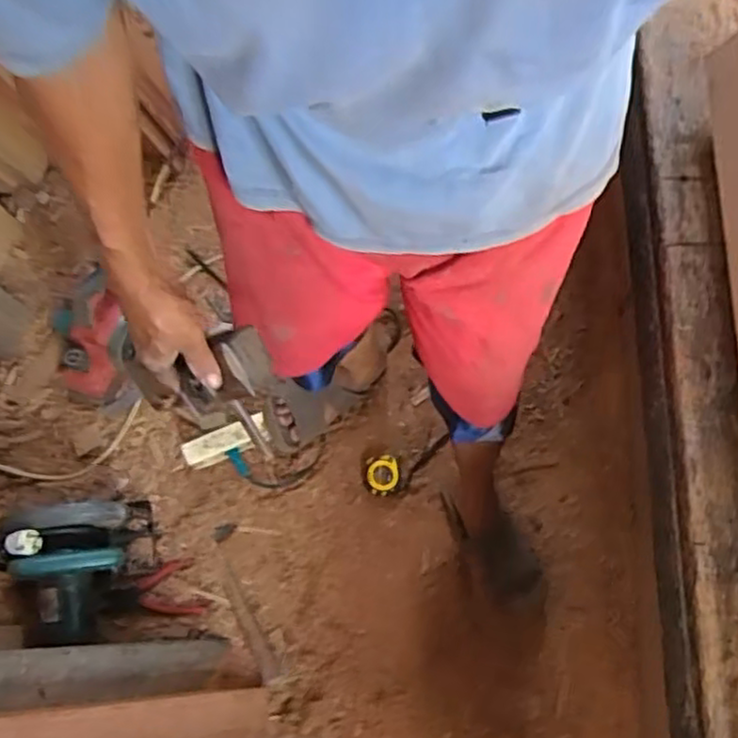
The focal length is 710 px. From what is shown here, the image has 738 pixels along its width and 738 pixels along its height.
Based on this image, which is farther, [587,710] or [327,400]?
[327,400]

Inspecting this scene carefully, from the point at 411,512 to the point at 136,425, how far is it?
0.527 metres

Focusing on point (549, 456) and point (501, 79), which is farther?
point (549, 456)

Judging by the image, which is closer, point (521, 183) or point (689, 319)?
point (521, 183)

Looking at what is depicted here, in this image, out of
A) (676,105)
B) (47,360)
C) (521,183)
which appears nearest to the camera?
(521,183)

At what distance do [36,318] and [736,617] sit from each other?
1.324m

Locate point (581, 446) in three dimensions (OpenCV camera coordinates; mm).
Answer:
(381, 142, 1261)

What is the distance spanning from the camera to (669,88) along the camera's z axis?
784mm

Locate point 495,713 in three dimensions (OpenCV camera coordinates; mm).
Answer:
(209, 567, 1101)

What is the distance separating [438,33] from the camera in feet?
1.174

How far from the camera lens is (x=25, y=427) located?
1.311m

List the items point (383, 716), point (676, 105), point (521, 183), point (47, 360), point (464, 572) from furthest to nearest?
point (47, 360) > point (464, 572) > point (383, 716) > point (676, 105) > point (521, 183)

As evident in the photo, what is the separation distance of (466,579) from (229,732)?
1.505 ft

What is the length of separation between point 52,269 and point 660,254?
111.5 cm

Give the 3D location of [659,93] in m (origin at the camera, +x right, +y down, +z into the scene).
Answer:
(0.299, -0.277, 0.776)

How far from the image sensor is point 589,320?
1.343 metres

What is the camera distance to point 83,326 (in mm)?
1263

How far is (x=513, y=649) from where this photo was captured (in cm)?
114.7

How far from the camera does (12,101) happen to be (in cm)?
153.9

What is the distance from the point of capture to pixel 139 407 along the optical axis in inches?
52.38

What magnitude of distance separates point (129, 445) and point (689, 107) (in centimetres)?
101.3

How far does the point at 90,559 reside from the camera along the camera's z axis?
3.442 ft

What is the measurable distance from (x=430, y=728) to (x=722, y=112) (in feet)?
3.064
